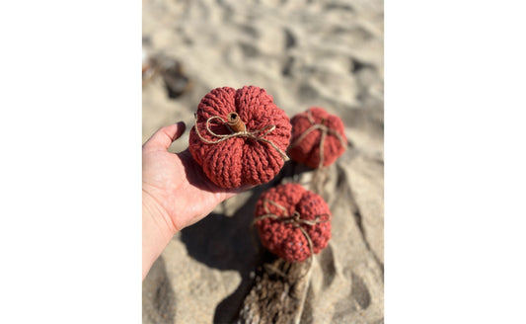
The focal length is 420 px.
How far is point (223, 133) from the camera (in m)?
0.464
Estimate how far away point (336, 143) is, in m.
0.605
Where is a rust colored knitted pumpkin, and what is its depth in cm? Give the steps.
Position in the image: (240, 136)
Endpoints: (225, 87), (254, 184)
Size in pixels = √((254 − 225)² + (184 − 87)²) = 101 px
Real size ≈ 11.1 cm
Distance = focal length × real size / size in pixels = 420 × 11.1 / 101 = 46.2 cm
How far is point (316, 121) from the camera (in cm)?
60.0
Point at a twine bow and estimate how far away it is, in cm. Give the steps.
Position in the image: (239, 134)
Endpoints: (195, 126), (287, 156)
Size in pixels = √((287 − 195)² + (156 − 126)²) = 97 px
Real size ≈ 10.4 cm
Distance = focal length × real size / size in pixels = 420 × 10.4 / 97 = 45.0 cm
